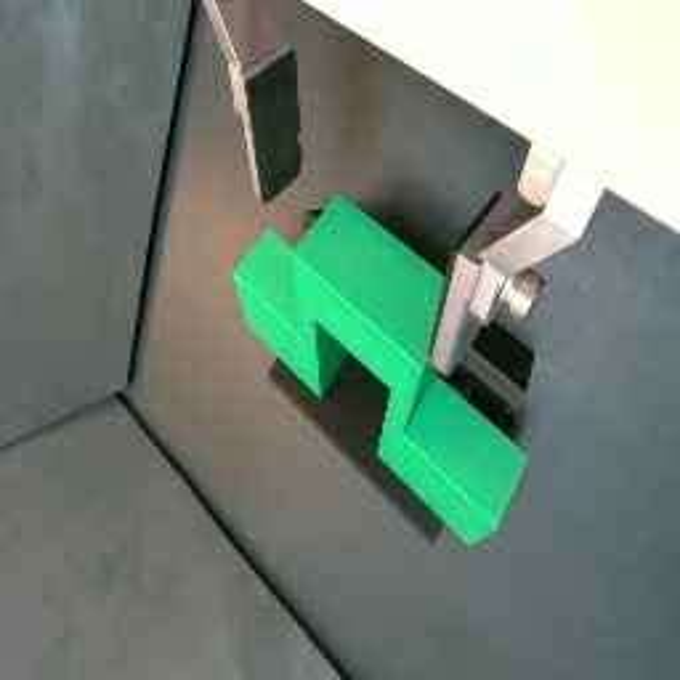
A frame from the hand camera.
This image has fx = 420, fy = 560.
<question>Is the surface at (349, 482) at a shallower depth than the surface at (492, 474)?</question>
<answer>No.</answer>
<question>Distance of the surface at (237, 471) from the lens in inches?</question>
<answer>13.3 in.</answer>
<question>Tell me how far into the scene the surface at (567, 370) sits, measured from the camera. Answer in inches.</question>
<answer>8.1 in.</answer>
<question>Find the depth of the surface at (434, 203). Answer in inches.</question>
<answer>8.8 in.</answer>
<question>From this vantage point, how far off is the surface at (229, 442) in inches?</question>
<answer>13.3 in.</answer>
<question>Tell me the distance from the viewpoint to the surface at (614, 498). Answer in inches.</question>
<answer>8.1 in.</answer>
<question>What is the true 3D distance from the surface at (237, 471) to the surface at (614, 498) in inches?</question>
<answer>10.1 in.</answer>
